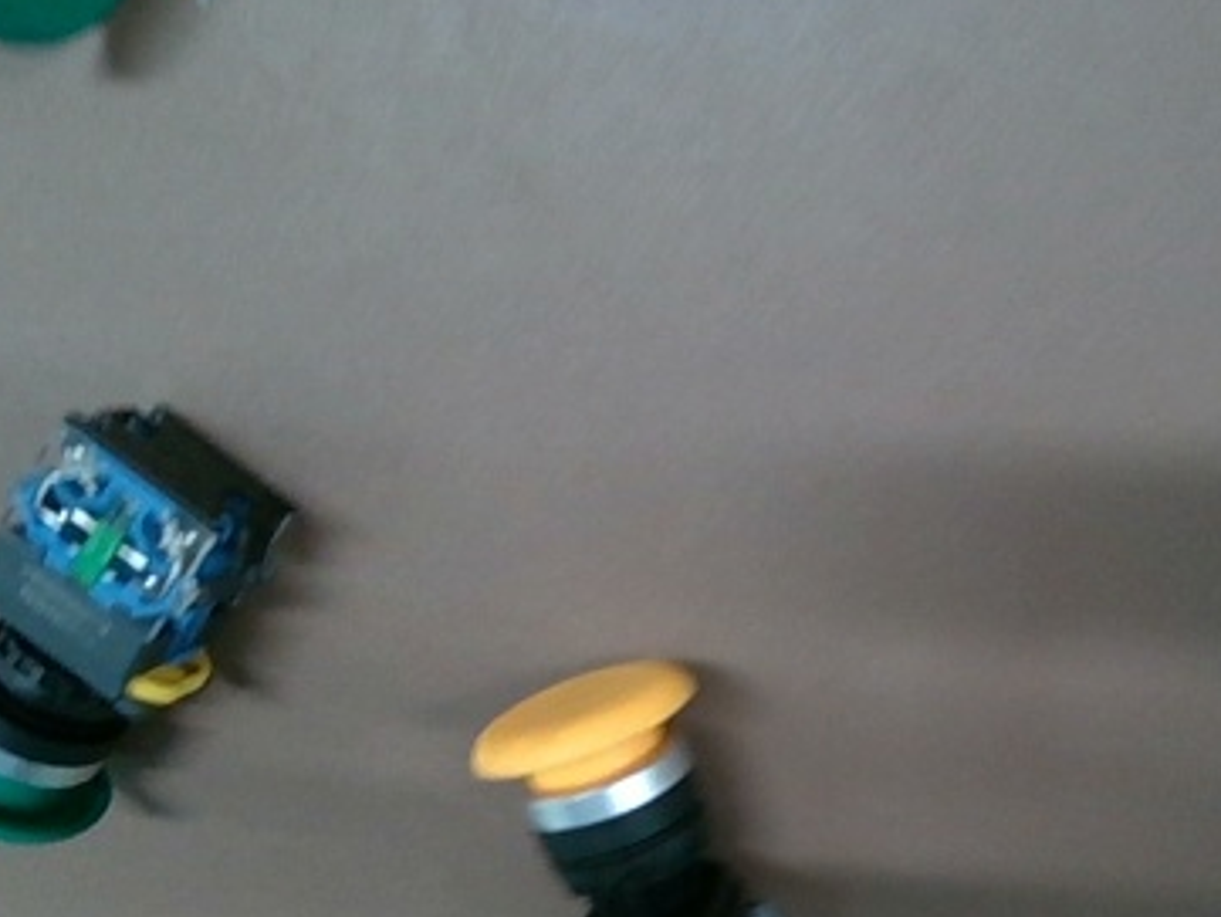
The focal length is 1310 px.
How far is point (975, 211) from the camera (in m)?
0.21
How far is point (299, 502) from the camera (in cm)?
24.3
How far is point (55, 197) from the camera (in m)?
0.23
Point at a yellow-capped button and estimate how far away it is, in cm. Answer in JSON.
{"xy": [586, 732], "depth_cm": 20.8}
